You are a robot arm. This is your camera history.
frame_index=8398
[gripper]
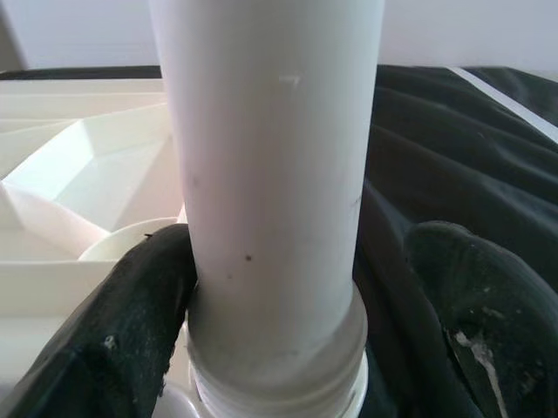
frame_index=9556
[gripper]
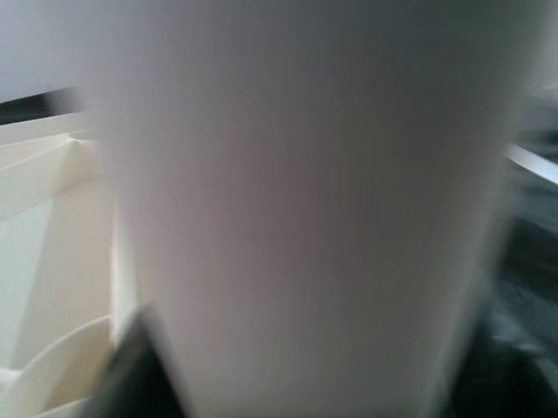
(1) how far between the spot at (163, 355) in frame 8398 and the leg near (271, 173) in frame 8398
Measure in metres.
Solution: 0.041 m.
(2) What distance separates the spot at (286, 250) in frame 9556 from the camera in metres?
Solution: 0.060 m.
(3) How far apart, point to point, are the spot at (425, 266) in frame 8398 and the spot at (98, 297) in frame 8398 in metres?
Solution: 0.073 m.
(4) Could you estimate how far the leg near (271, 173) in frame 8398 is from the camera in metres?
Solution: 0.058 m.
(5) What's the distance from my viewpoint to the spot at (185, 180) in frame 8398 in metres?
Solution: 0.067 m.
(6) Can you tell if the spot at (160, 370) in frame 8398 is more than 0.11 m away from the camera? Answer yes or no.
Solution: No.
